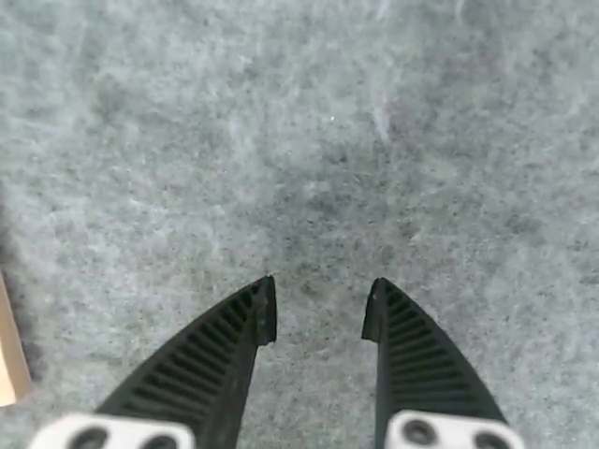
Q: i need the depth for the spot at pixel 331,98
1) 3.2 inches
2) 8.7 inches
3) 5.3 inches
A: 3) 5.3 inches
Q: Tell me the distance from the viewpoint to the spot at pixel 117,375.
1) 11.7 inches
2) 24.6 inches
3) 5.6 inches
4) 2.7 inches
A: 3) 5.6 inches
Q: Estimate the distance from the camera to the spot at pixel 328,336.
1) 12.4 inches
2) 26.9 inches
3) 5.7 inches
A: 3) 5.7 inches
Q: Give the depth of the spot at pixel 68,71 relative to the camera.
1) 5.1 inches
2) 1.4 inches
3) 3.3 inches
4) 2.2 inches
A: 1) 5.1 inches
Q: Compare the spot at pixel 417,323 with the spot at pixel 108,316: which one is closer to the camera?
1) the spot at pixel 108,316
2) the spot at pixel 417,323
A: 2) the spot at pixel 417,323
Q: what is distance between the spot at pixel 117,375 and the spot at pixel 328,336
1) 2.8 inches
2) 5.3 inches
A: 1) 2.8 inches
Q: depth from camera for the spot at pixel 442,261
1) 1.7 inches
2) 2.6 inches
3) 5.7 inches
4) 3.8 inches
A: 3) 5.7 inches
